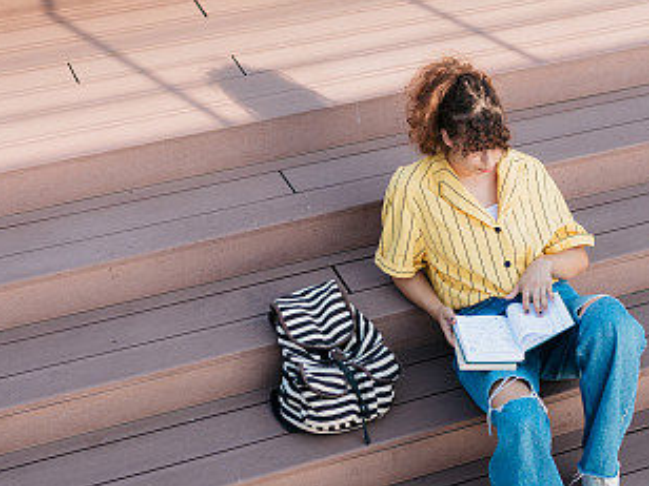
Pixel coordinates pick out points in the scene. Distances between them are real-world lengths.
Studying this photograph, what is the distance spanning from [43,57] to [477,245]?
6.19 ft

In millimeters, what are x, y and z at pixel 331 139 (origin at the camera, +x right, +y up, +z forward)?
(27, 336, 4000)

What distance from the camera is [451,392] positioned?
3414 mm

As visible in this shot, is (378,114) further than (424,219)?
Yes

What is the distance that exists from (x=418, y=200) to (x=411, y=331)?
499 mm

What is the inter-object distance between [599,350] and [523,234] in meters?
0.38

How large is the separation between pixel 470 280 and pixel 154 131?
1211 mm

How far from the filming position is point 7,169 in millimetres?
3729

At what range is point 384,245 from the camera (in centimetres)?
333

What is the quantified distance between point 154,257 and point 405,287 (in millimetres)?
755

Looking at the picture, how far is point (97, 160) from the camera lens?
3791 millimetres

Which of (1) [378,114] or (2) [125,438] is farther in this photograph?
(1) [378,114]

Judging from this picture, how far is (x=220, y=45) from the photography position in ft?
14.3

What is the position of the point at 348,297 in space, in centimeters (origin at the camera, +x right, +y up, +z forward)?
(7, -16, 356)

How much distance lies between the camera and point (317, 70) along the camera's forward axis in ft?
13.7

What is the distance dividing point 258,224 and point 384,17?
46.0 inches

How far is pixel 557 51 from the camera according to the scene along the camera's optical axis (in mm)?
4172

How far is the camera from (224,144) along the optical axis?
3.91m

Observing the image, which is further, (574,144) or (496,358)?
(574,144)

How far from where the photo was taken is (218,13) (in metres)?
4.58

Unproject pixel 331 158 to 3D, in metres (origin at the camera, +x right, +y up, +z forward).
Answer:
(0.03, 0.27, 3.97)
